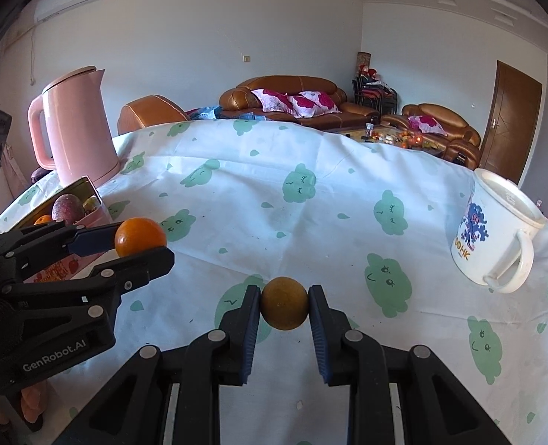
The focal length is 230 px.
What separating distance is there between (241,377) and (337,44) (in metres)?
4.360

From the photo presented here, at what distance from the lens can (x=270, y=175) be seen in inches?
12.10

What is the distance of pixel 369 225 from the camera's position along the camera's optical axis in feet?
0.772

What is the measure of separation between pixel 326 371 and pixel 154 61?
106.02 inches

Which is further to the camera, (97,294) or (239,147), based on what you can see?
(239,147)

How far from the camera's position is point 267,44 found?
92.02 inches

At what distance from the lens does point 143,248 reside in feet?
0.393

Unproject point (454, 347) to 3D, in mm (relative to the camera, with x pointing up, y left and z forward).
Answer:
(-95, -139, 115)

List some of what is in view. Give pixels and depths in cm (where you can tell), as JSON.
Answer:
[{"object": "white mug", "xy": [492, 233]}, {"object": "tablecloth", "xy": [317, 214], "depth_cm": 24.7}, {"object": "whole pink kettle", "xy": [74, 129]}, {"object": "small brown fruit", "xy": [284, 303], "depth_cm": 10.5}]

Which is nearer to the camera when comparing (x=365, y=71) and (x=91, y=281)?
(x=91, y=281)

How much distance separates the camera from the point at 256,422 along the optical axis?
0.092 meters

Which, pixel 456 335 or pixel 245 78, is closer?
pixel 456 335

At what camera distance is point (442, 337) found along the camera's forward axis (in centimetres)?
12.5

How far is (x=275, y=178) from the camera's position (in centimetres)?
30.4

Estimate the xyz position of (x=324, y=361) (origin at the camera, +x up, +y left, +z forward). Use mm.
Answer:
(-48, -17, 67)

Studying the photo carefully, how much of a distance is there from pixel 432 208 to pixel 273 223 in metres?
0.201

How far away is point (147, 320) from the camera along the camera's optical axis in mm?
142

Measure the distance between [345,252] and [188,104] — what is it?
103.53 inches
